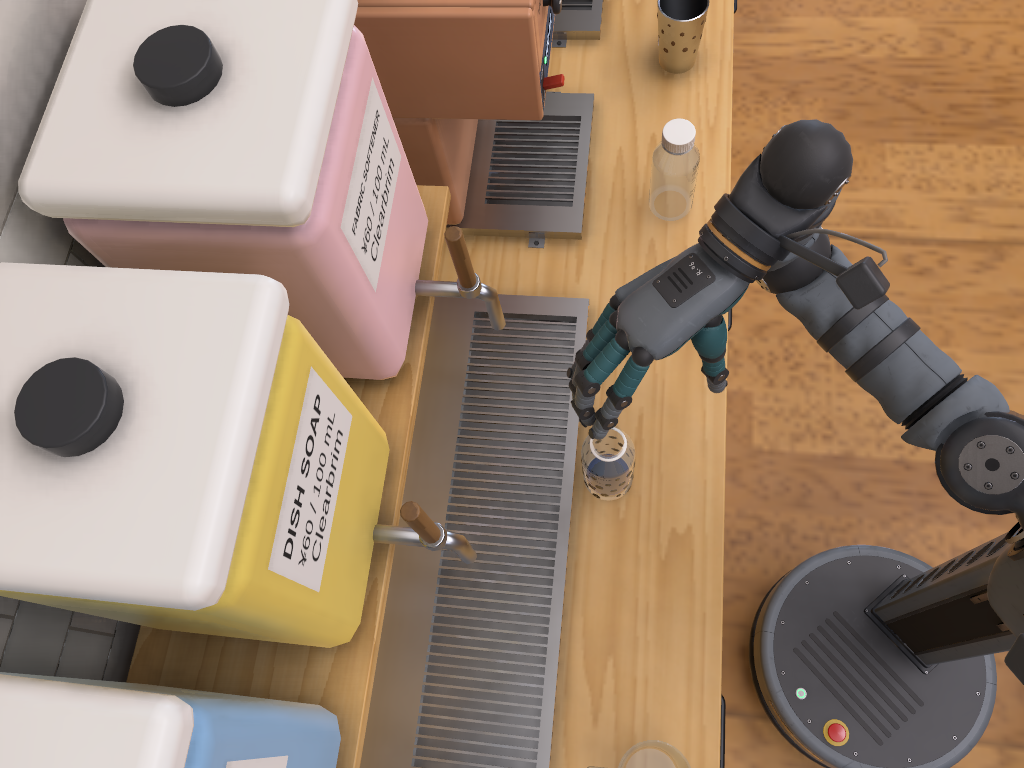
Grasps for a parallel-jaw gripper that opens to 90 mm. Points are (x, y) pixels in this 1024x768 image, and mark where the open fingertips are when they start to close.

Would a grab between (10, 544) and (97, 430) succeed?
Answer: No

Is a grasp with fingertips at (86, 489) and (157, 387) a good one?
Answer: No

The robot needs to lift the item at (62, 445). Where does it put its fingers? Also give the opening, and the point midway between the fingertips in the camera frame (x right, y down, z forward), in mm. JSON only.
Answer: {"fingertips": [[34, 464], [115, 357]], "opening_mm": 81, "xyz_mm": [-275, 16, 531]}

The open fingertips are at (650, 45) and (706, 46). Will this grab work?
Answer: No

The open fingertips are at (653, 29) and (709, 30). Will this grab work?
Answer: Yes

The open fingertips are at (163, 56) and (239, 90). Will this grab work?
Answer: No

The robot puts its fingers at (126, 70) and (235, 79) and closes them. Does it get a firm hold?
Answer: Yes

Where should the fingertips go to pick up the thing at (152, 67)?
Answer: [[134, 98], [229, 44]]

